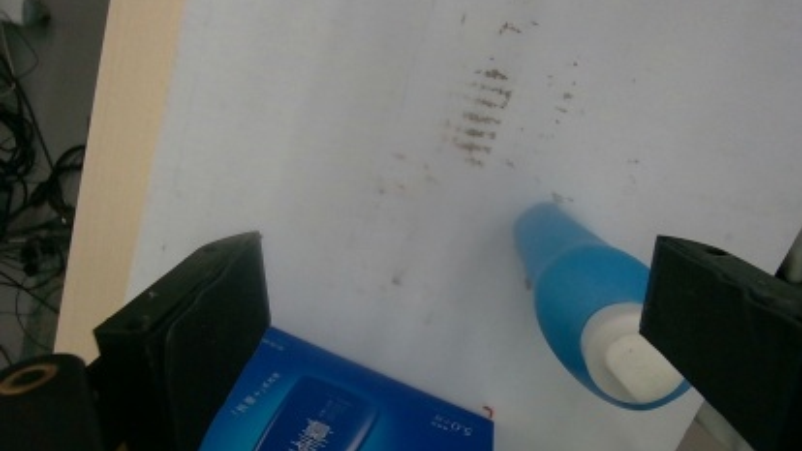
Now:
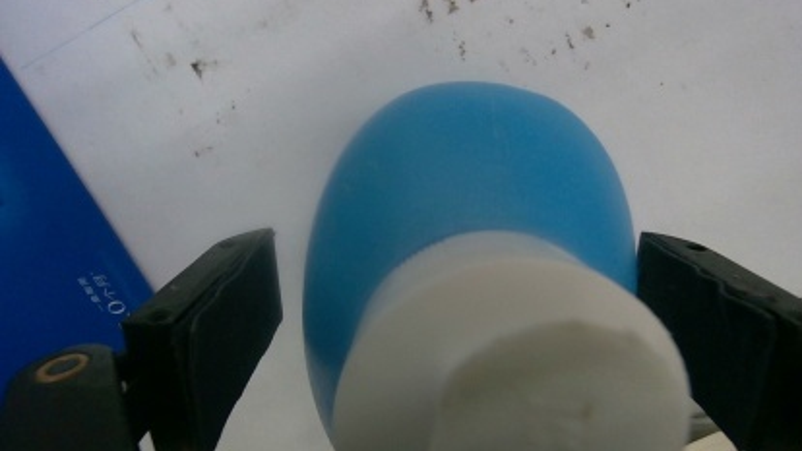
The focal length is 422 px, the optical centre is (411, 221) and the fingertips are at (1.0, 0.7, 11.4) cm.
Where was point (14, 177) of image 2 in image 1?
[371, 394]
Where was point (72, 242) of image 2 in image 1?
[414, 408]
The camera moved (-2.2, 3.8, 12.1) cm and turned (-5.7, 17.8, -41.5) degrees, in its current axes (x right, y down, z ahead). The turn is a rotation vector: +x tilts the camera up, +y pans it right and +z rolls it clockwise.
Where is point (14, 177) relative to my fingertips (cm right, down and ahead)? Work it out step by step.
In image 1: (371, 394)
Lens distortion: small
Without the rotation = (371, 394) rotated by (5.7, -17.8, 41.5) degrees = (141, 244)
Parallax in x = 141 − 14 = 127 px
Pixels from centre = 141 − 411 = -270 px
Depth = (focal length × move right − pixels from centre × move ahead) / parallax = (422 × (-2.2) − (-270) × 12.1) / 127 = (-928.4 − (-3267)) / 127 = 2338.6 / 127 = 18.4 cm
Right of the camera ≈ -17.5 cm
Down from the camera ≈ -1.9 cm
Offset = (right, down, depth) − fingertips = (-17.5, -1.9, 18.4) − (1.0, 0.7, 11.4) = (-18.5, -2.6, 7.0) cm
Between the fingers? no
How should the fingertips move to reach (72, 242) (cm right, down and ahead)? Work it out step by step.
In image 1: (414, 408)
Lens distortion: small
Without the rotation = (414, 408) rotated by (5.7, -17.8, 41.5) degrees = (172, 283)
Parallax in x = 172 − 72 = 100 px
Pixels from centre = 172 − 411 = -239 px
Depth = (focal length × move right − pixels from centre × move ahead) / parallax = (422 × (-2.2) − (-239) × 12.1) / 100 = (-928.4 − (-2891.9)) / 100 = 1963.5 / 100 = 19.6 cm
Right of the camera ≈ -15.9 cm
Down from the camera ≈ 1.0 cm
Offset = (right, down, depth) − fingertips = (-15.9, 1.0, 19.6) − (1.0, 0.7, 11.4) = (-16.9, 0.3, 8.2) cm
Between the fingers? no
